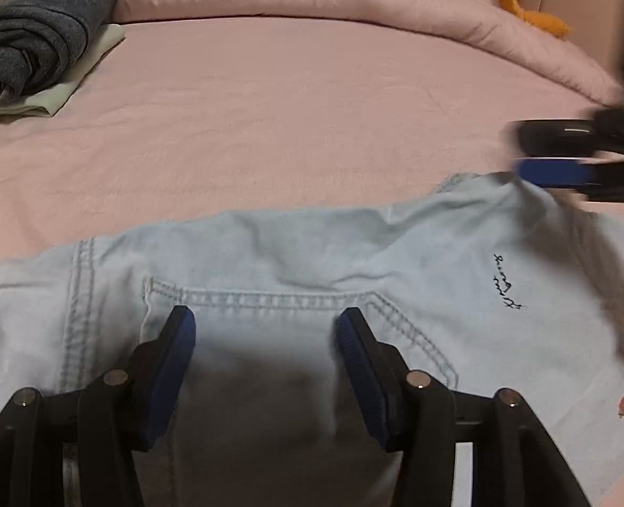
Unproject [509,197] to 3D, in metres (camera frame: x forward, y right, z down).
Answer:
(0.160, 0.114, -0.029)

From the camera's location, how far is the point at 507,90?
31.9cm

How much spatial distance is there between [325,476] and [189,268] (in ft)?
0.295

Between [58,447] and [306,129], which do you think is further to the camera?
[306,129]

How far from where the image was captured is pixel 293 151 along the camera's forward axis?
18.0 cm

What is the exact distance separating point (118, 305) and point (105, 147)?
0.379 feet

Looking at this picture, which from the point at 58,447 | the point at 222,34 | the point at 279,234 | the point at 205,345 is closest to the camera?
the point at 58,447

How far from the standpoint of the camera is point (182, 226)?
12.7cm

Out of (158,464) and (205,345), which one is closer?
(158,464)

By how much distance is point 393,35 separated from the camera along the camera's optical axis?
1.148ft

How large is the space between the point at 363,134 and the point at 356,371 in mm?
156

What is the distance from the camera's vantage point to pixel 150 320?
10.4 centimetres

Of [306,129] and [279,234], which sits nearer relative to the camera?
[279,234]

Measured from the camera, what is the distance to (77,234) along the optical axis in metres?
0.125

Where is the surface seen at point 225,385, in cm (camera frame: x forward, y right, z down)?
(9.8, -2.7, 4.4)

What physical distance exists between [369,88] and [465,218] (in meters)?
0.150

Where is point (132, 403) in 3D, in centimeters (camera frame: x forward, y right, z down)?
(6.4, -4.2, 3.7)

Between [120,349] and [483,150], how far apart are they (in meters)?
0.262

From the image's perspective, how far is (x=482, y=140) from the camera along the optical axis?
230mm

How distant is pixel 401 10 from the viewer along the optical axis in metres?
0.348

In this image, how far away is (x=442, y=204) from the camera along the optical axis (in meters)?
0.152

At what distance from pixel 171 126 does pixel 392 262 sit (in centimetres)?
15.3

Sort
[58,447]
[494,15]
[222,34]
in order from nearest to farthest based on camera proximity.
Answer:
[58,447] < [222,34] < [494,15]
